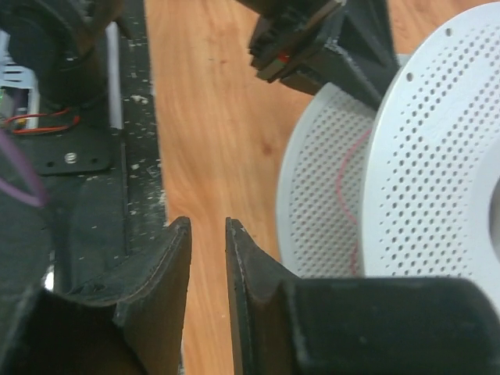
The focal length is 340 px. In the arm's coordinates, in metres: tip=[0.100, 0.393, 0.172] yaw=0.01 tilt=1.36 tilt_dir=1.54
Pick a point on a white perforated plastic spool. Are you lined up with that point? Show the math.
White perforated plastic spool: pixel (465, 132)
Where the gripper would land if it went straight down: (186, 290)
Offset right in the image ≈ 0.101 m
Offset up in the image ≈ 0.031 m
Image right, in the arm's axes = (cos(yaw), sin(yaw)) = (cos(0.01), sin(0.01)) = (1.000, 0.010)
Image up, in the arm's axes = (-sin(yaw), cos(yaw)) = (-0.010, 1.000)
Move = offset right × image right + offset up × image up = 0.101 × (1.000, 0.010) + 0.031 × (-0.010, 1.000) = (0.101, 0.032) m
New position = tip + move = (0.100, 0.393) + (0.101, 0.032) = (0.201, 0.425) m
Distance to move = √(0.101² + 0.032²) = 0.106 m
Lined up (within 0.02 m)? 0.106 ≥ 0.02, so no
